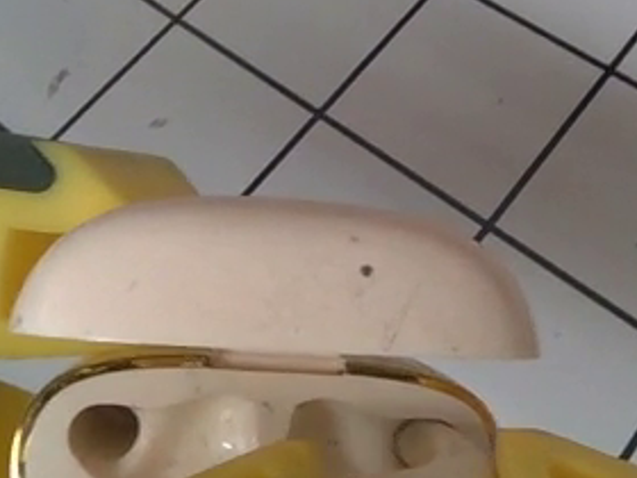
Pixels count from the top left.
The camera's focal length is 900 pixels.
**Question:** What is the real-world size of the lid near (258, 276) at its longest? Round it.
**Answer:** It measures roughly 2 in.

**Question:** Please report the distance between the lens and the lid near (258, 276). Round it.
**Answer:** Depth: 3 in.

